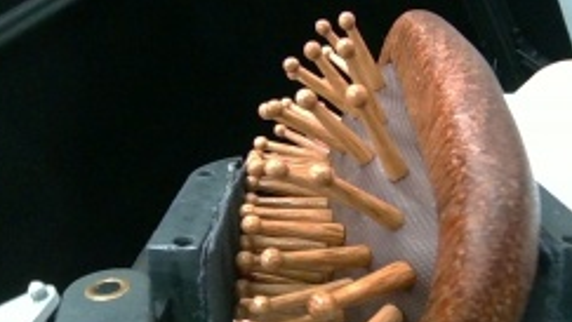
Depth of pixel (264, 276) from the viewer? About 8.9 cm from the camera.
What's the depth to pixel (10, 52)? About 106.9 cm from the camera.
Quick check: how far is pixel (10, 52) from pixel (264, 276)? Around 115.2 cm.
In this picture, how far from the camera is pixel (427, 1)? About 143.2 cm.
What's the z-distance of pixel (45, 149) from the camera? 112.9 cm.
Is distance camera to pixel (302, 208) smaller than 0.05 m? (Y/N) N
